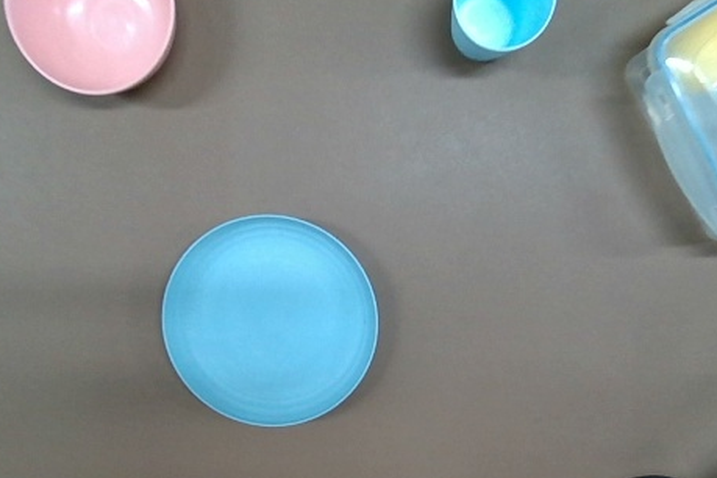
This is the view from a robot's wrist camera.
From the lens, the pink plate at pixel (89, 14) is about 0.518 m away.
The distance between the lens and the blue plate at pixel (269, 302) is 0.570 m.
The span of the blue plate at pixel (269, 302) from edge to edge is 0.200 m.
